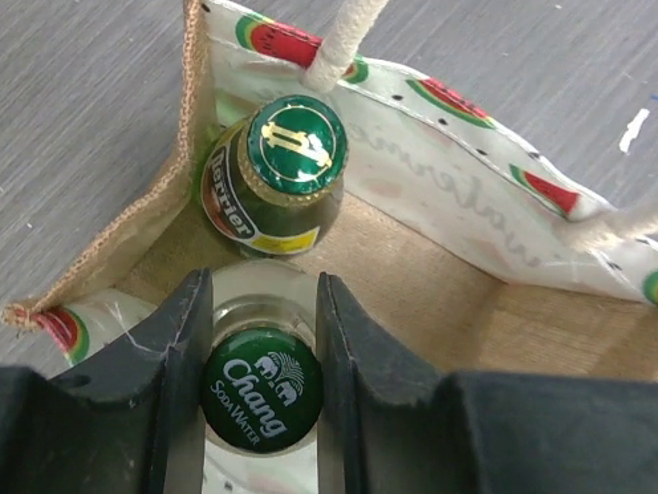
- Estimate the green bottle cap at (260, 391)'s real width, not how big it looks in the image.
- Looks like 2.6 cm.
- Hey, which is nearer the camera, the green bottle cap at (260, 391) or the canvas bag at (482, 256)?
- Closer: the green bottle cap
